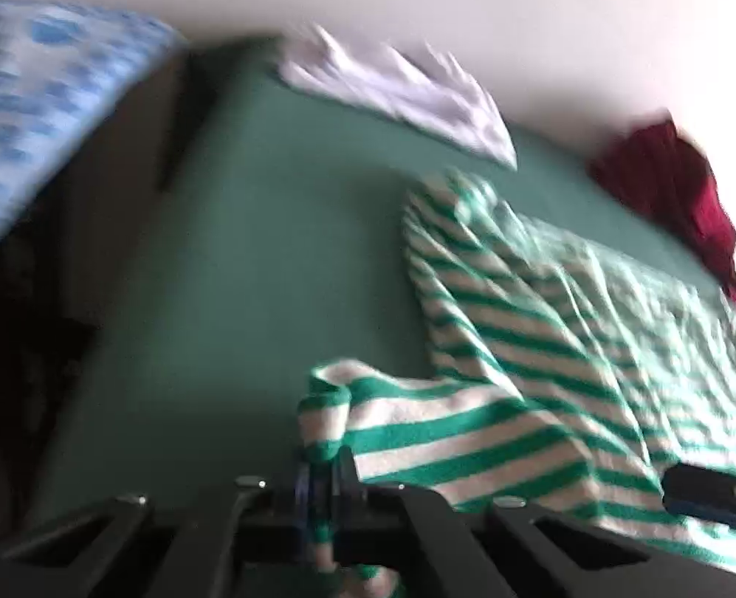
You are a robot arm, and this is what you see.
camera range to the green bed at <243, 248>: 349 millimeters.
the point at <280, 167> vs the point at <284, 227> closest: The point at <284, 227>.
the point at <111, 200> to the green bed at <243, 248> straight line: 586 millimeters.
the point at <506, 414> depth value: 252 millimeters.
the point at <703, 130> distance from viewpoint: 795 millimeters.
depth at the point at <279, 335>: 305 millimeters.
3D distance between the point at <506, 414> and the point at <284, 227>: 212 millimeters.
